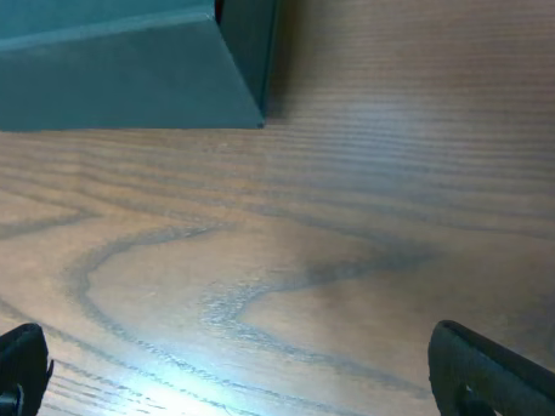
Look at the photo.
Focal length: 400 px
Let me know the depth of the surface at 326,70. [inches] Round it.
9
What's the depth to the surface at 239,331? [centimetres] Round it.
20
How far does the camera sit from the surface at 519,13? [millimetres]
229
